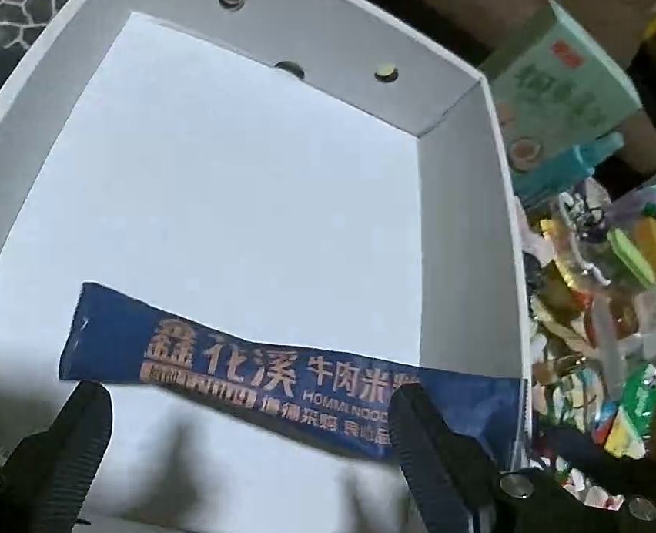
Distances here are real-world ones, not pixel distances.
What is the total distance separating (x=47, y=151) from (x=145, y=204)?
7.4 centimetres

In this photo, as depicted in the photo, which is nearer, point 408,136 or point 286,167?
point 286,167

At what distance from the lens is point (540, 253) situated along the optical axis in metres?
0.43

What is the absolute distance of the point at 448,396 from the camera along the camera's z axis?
25.4cm

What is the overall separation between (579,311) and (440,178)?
217 mm

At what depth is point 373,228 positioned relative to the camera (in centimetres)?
38.0

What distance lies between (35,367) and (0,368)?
2.0 cm

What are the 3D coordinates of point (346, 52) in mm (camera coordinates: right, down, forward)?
(21, -181, 377)

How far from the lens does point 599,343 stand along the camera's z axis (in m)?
0.45

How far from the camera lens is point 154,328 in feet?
0.79

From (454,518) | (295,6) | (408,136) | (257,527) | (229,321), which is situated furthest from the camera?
(408,136)

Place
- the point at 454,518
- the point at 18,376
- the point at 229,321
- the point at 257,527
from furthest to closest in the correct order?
the point at 229,321 > the point at 257,527 > the point at 18,376 > the point at 454,518

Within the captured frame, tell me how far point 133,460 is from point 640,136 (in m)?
1.57

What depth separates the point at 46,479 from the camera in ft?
0.22

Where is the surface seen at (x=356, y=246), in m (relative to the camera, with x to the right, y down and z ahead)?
(0.022, -0.016, 0.364)

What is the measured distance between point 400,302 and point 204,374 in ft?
0.59

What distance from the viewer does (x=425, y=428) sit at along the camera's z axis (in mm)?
98

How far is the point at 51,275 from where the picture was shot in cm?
23.5

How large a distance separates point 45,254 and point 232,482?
6.69 inches

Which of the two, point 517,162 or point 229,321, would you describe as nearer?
point 229,321

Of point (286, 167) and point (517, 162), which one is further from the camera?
point (517, 162)

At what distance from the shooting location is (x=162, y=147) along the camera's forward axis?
0.31 meters

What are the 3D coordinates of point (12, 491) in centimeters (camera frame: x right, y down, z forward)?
(-5.4, 4.0, 6.3)
